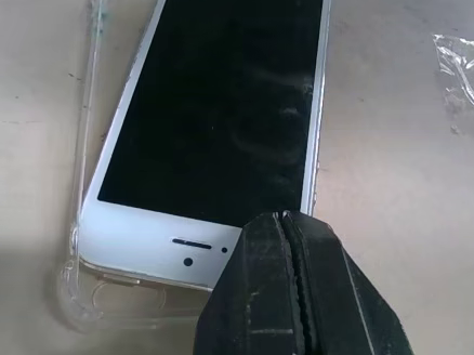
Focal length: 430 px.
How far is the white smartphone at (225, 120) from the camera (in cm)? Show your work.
True size: about 5.7 cm
Opposite edges: (122, 96), (317, 142)
Size in the image = sqrt((317 - 122)^2 + (142 - 96)^2) = 200 px
Depth = focal length * true size / size in the image = 430 * 5.7 / 200 = 12.3 cm
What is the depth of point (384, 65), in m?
0.16
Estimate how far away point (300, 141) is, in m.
0.12
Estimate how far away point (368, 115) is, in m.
0.14
